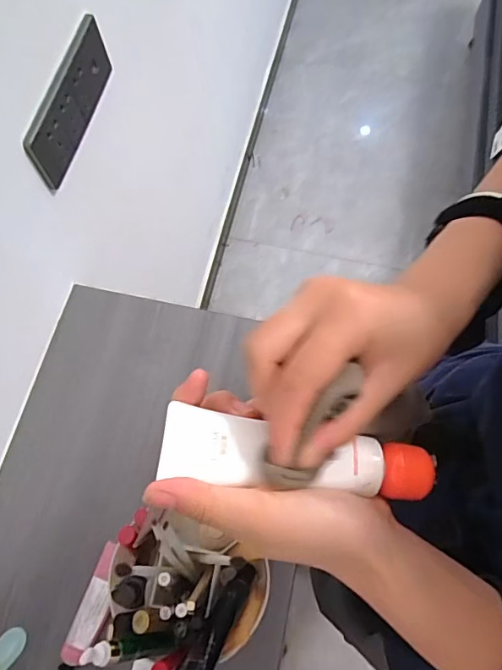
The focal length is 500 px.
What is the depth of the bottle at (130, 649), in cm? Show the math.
Edges: (80, 657), (179, 641)
True span ≈ 8.1 cm
Span in the image = sqrt((179 - 80)^2 + (657 - 641)^2) = 100 px
Depth = focal length * true span / span in the image = 500 * 8.1 / 100 = 40.5 cm
